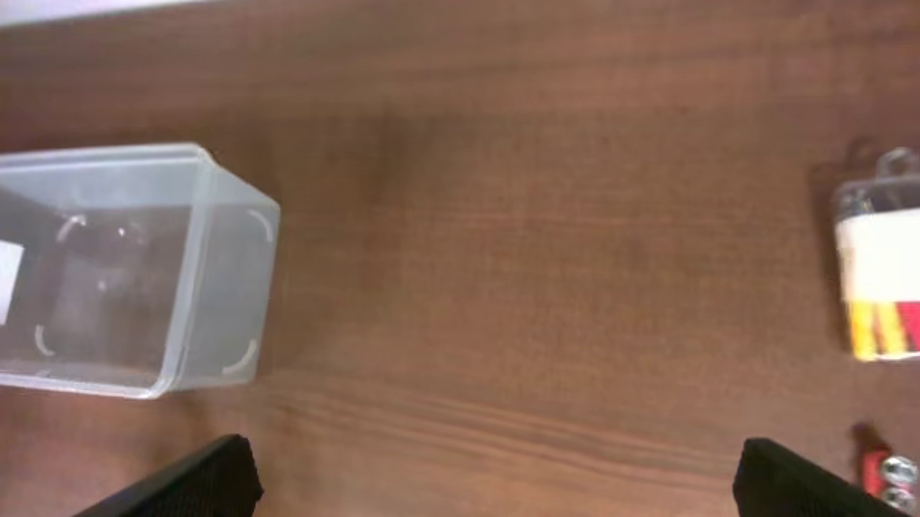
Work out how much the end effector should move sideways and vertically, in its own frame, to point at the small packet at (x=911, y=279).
23.8 cm right, then 4.7 cm down
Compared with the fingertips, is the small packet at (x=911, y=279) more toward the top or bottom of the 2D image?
top
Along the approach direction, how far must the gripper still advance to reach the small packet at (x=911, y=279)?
18.7 cm
